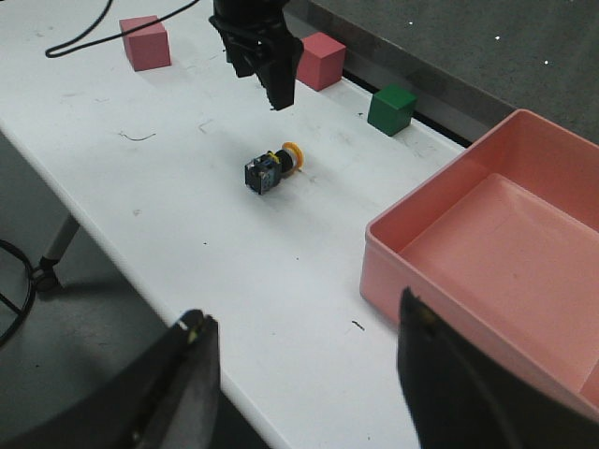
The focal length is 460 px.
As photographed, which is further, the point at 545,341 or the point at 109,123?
the point at 109,123

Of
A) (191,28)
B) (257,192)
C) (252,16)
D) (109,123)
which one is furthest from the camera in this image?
(191,28)

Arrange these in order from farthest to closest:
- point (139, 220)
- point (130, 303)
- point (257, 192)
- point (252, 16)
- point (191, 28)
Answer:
1. point (130, 303)
2. point (191, 28)
3. point (257, 192)
4. point (139, 220)
5. point (252, 16)

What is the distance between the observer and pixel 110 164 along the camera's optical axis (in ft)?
1.968

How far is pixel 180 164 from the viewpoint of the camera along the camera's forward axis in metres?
0.612

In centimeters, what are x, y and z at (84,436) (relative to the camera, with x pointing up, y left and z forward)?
(-3.1, 2.9, 6.4)

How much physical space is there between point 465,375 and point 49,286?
1.417m

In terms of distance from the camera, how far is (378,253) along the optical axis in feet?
1.400

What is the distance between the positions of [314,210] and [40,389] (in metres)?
0.932

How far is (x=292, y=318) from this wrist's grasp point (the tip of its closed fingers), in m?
0.367

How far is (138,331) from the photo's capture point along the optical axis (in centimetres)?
123.0

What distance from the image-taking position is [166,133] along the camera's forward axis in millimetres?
651

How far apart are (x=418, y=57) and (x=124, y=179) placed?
438 millimetres

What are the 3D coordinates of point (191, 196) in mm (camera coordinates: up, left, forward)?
(21, 131, 574)

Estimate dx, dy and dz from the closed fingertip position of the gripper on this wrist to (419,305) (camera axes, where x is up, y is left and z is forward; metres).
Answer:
(0.010, -0.026, -0.007)

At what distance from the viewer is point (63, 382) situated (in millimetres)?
1129

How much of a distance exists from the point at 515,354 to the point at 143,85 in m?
0.625

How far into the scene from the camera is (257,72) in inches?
17.97

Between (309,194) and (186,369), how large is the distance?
0.512 metres

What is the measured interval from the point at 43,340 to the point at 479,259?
1118mm

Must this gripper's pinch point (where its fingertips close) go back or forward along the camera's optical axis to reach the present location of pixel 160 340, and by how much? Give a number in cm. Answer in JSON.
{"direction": "back", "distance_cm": 2.2}

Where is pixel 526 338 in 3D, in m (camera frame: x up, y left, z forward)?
(-0.128, -0.236, 0.478)

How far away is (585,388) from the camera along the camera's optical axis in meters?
0.448

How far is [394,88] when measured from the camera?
0.684 metres

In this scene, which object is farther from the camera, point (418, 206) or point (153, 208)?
point (153, 208)

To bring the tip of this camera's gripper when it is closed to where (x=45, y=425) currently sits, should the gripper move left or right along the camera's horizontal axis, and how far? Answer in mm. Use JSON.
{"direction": "left", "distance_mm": 39}

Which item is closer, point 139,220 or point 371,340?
point 371,340
